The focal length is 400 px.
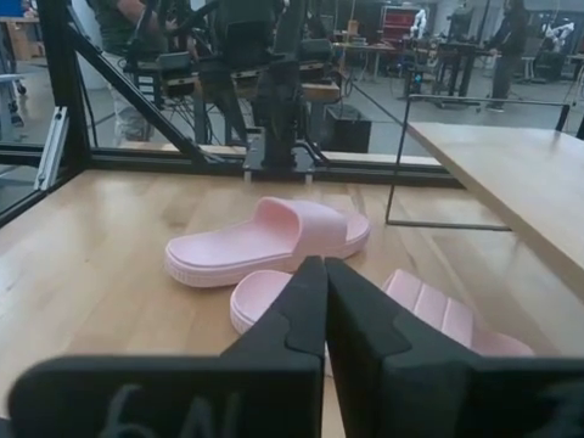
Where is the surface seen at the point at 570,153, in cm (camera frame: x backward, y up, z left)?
(-41.6, 6.9, -29.3)

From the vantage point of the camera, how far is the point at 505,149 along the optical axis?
1.373 feet

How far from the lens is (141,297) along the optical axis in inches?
15.56

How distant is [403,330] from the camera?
6.6 cm

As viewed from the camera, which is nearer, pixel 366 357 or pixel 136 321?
pixel 366 357

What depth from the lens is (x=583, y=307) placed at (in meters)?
0.423

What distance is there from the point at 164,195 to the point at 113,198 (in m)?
0.077

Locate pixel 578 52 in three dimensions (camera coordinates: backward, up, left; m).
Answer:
(-3.500, 1.471, -2.540)

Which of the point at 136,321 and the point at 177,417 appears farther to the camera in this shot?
the point at 136,321

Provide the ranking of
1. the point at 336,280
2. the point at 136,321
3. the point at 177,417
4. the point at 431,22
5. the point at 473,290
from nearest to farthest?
the point at 177,417
the point at 336,280
the point at 136,321
the point at 473,290
the point at 431,22

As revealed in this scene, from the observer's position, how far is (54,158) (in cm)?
64.3

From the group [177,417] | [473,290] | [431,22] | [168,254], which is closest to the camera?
[177,417]

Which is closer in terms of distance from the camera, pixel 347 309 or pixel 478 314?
pixel 347 309

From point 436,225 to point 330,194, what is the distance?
0.592 ft

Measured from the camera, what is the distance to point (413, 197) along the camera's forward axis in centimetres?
68.1

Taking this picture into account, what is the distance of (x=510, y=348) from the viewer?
315mm

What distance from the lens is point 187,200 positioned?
621 millimetres

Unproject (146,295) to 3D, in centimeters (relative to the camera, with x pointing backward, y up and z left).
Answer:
(-39.8, -7.7, 14.7)

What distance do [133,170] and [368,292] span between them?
71.8cm

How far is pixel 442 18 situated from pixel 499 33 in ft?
1.698

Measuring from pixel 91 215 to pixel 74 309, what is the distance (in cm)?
21.6

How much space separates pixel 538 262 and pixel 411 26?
365.0 centimetres

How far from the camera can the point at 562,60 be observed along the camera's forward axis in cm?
352.2
